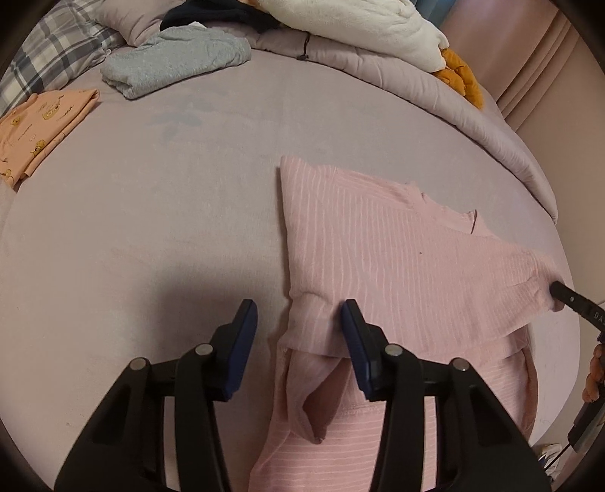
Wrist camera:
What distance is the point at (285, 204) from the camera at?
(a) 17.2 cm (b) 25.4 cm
(a)
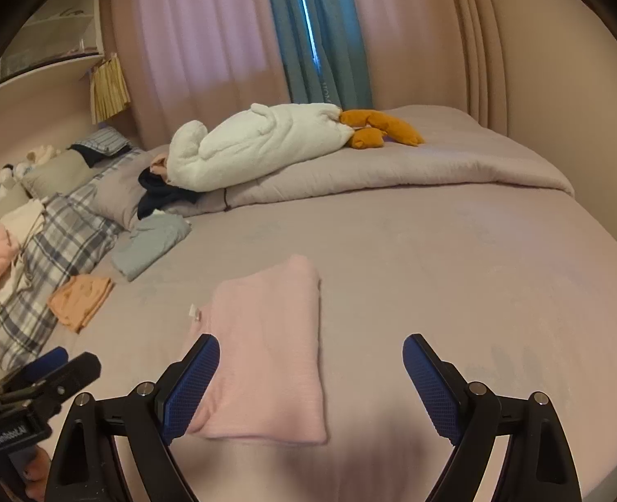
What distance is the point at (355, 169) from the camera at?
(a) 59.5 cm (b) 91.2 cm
(a)
